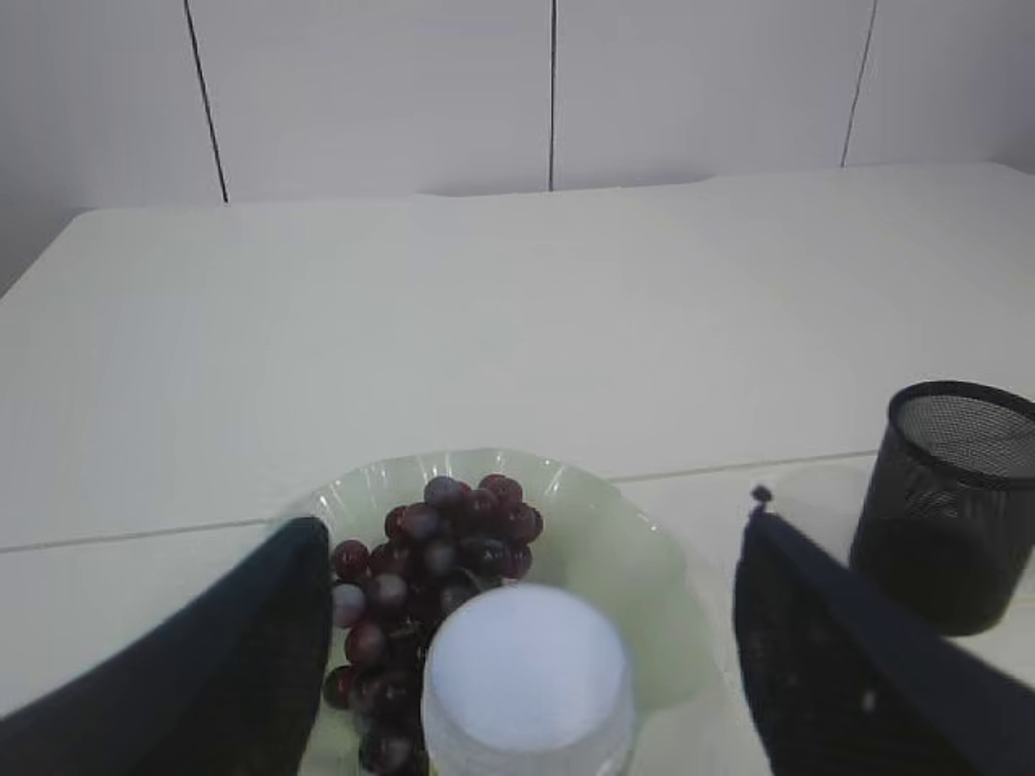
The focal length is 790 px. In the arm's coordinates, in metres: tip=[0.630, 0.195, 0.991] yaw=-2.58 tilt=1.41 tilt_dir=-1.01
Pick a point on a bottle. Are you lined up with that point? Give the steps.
Bottle: pixel (526, 671)
Going straight down, the gripper lands at: (525, 749)
Offset right in the picture ≈ 0.000 m
Offset up in the picture ≈ 0.015 m
Picture right, in the arm's axes = (cos(yaw), sin(yaw)) = (cos(-2.58), sin(-2.58)) = (-0.846, -0.533)
Picture up, in the arm's axes = (-sin(yaw), cos(yaw)) = (0.533, -0.846)
Move = offset right × picture right + offset up × picture up = 0.000 × (-0.846, -0.533) + 0.015 × (0.533, -0.846) = (0.008, -0.013) m
Goal = tip + move = (0.630, 0.195) + (0.008, -0.013) = (0.638, 0.182) m
Distance to move = √(0.008² + (-0.013)²) = 0.015 m
Lined up (within 0.02 m)? 0.015 < 0.02, so yes
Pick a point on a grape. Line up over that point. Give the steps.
Grape: pixel (350, 602)
Going straight down, the gripper lands at: (525, 749)
Offset right in the picture ≈ -0.071 m
Offset up in the picture ≈ 0.152 m
Picture right, in the arm's axes = (cos(yaw), sin(yaw)) = (cos(-2.58), sin(-2.58)) = (-0.846, -0.533)
Picture up, in the arm's axes = (-sin(yaw), cos(yaw)) = (0.533, -0.846)
Move = offset right × picture right + offset up × picture up = -0.071 × (-0.846, -0.533) + 0.152 × (0.533, -0.846) = (0.141, -0.091) m
Goal = tip + move = (0.630, 0.195) + (0.141, -0.091) = (0.771, 0.104) m
Distance to move = √(0.141² + (-0.091)²) = 0.168 m
Already lined up (within 0.02 m)? 0.168 ≥ 0.02, so no
